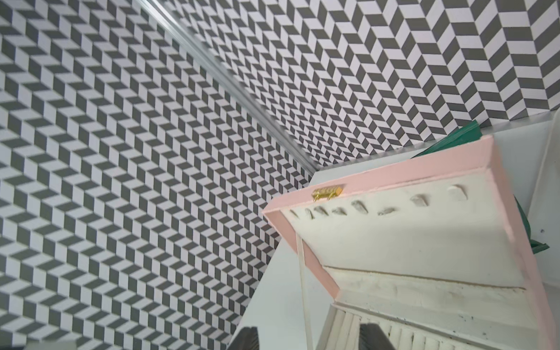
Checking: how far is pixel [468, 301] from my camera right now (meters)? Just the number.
0.197
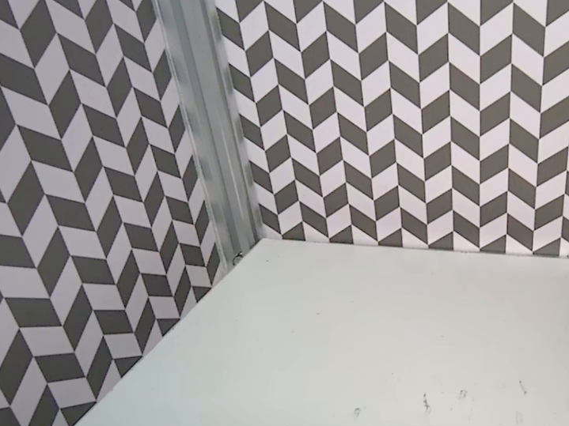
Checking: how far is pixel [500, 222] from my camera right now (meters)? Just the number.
0.451
